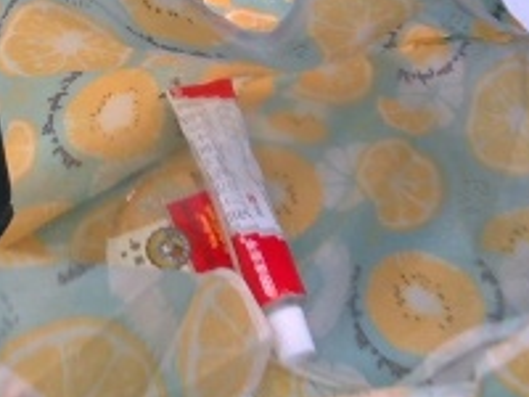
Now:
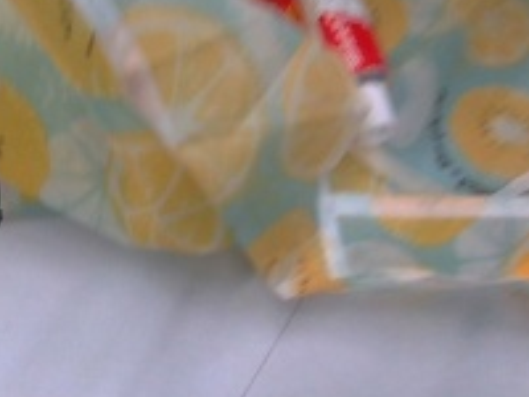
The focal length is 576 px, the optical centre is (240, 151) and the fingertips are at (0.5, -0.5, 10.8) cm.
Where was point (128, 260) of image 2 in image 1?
out of view
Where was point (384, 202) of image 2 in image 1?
out of view
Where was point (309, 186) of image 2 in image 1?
out of view
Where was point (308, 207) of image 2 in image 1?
out of view
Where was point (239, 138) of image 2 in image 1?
out of view
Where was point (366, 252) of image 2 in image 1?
out of view
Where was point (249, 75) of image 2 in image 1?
[141, 353]
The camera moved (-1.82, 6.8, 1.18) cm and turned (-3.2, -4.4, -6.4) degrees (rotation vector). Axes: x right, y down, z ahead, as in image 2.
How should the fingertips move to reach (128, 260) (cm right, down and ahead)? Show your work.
In image 1: out of view, so can't triangulate
Depth ≈ 20.0 cm
Right of the camera = (x − centre x) × depth ÷ focal length = (128 − 240) × 20.0 ÷ 576 = -3.9 cm
Down from the camera = (y − centre y) × depth ÷ focal length = (260 − 151) × 20.0 ÷ 576 = 3.8 cm
From the fingertips = (right, down, depth) − fingertips = (-3.9, 3.8, 20.0) − (0.5, -0.5, 10.8) = (-4.4, 4.3, 9.2) cm
Between the fingers? no
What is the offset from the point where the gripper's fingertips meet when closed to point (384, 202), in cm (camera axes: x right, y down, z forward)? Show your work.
In image 1: out of view, so can't triangulate
Depth ≈ 20.1 cm
Right of the camera = (x − centre x) × depth ÷ focal length = (384 − 240) × 20.1 ÷ 576 = 5.0 cm
Down from the camera = (y − centre y) × depth ÷ focal length = (202 − 151) × 20.1 ÷ 576 = 1.8 cm
From the fingertips = (right, down, depth) − fingertips = (5.0, 1.8, 20.1) − (0.5, -0.5, 10.8) = (4.5, 2.3, 9.3) cm
Between the fingers? no
